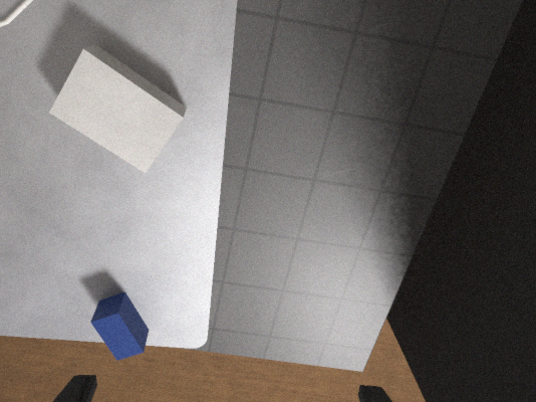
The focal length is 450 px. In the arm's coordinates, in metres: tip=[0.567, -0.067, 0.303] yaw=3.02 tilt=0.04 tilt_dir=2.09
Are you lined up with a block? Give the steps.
Block: at (117, 108)
Where the gripper would land: (228, 154)
Error right in the image: about -0.078 m
Error up in the image: about 0.044 m
Image right, in the arm's axes = (cos(yaw), sin(yaw)) = (cos(3.02), sin(3.02)) = (-0.993, 0.121)
Image up, in the arm's axes = (-sin(yaw), cos(yaw)) = (-0.121, -0.993)
Move = error right * image right + error up * image up = -0.078 * (-0.993, 0.121) + 0.044 * (-0.121, -0.993) = (0.072, -0.053) m
New position = tip + move = (0.567, -0.067) + (0.072, -0.053) = (0.639, -0.120) m
Length of the move = sqrt(0.072^2 + (-0.053)^2) = 0.089 m
Lined up (within 0.02 m)? 0.089 >= 0.02, so no
